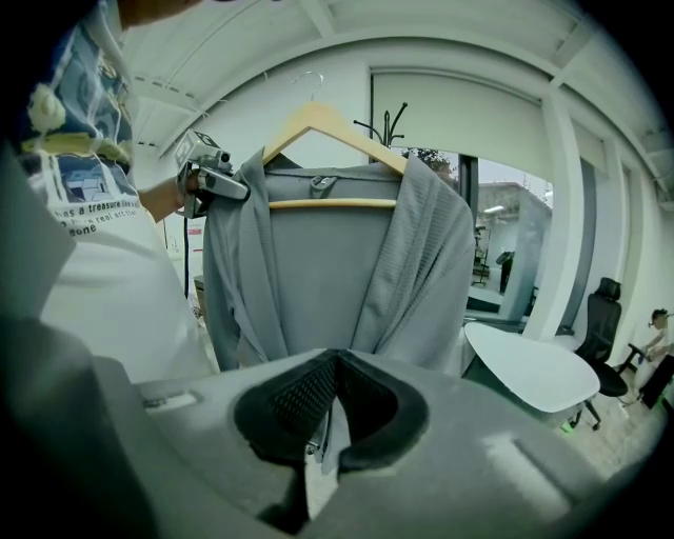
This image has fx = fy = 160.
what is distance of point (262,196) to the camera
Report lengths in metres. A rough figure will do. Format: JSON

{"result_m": 0.22}

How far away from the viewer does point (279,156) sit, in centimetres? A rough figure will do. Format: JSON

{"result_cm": 20}

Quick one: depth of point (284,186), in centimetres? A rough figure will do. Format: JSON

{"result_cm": 21}

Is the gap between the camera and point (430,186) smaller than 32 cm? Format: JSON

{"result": true}

